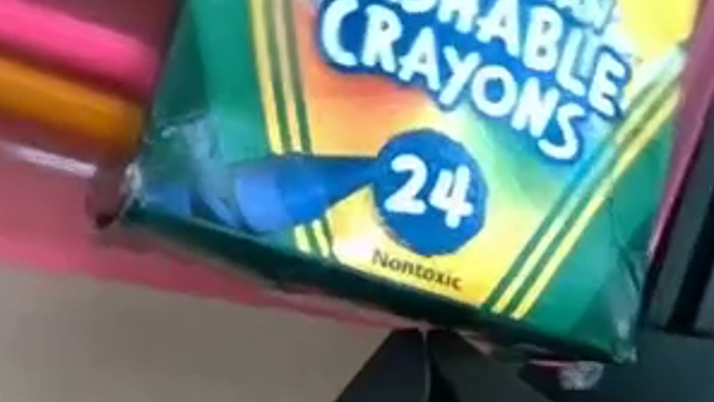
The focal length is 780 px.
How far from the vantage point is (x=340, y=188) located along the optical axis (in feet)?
0.31

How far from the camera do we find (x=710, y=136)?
0.16m

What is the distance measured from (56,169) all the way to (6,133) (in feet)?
0.04

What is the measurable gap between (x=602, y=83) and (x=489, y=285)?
3.2cm

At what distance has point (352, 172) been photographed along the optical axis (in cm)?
9.6

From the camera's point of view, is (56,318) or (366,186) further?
(56,318)

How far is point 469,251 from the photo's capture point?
0.10m

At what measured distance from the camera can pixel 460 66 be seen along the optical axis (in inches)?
3.90

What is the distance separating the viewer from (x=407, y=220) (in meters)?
0.10

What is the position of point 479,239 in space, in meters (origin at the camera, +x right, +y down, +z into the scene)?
(0.016, 0.005, 0.102)

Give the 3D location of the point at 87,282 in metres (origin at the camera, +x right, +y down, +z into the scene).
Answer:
(-0.052, 0.016, 0.150)

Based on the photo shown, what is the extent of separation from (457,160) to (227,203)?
30 millimetres

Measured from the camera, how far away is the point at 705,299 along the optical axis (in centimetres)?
16.8

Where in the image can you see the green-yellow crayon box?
[417,61]

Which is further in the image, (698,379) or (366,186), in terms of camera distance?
(698,379)

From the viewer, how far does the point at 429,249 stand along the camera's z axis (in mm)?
100

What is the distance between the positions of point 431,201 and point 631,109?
34 millimetres

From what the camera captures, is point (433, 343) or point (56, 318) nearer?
point (433, 343)
